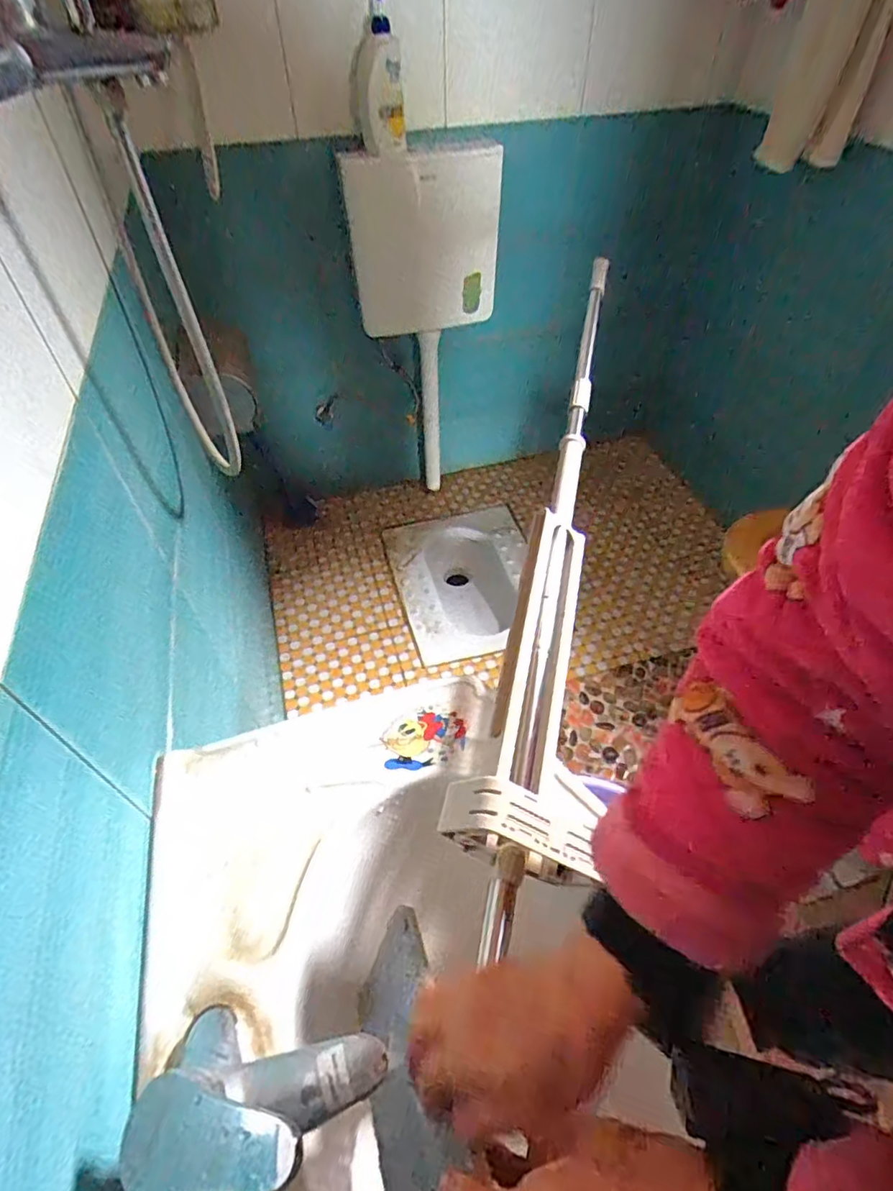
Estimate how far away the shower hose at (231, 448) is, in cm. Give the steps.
Opposite edges: (95, 87), (238, 476)
Real span ~ 49.6 cm
Span in pixels = sqrt((238 - 95)**2 + (476 - 87)**2) = 414 px
Focal length ~ 570 px
Distance = focal length * real span / span in pixels = 570 * 49.6 / 414 = 68.3 cm
